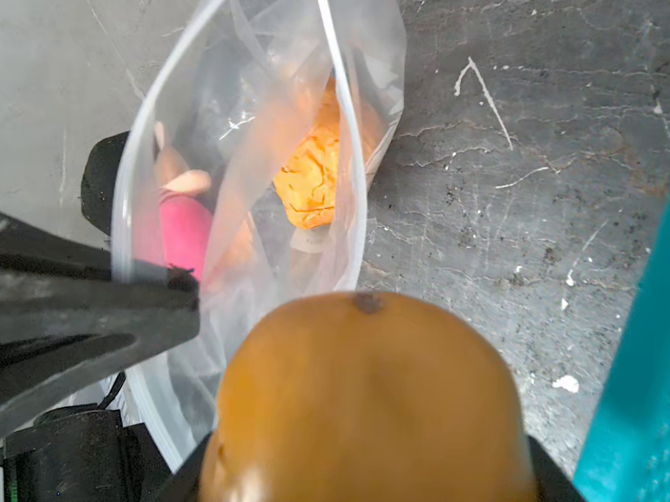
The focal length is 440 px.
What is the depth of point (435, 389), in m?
0.071
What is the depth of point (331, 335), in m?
0.075
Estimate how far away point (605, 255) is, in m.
0.228
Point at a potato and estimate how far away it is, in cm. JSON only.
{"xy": [364, 442], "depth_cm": 6.5}
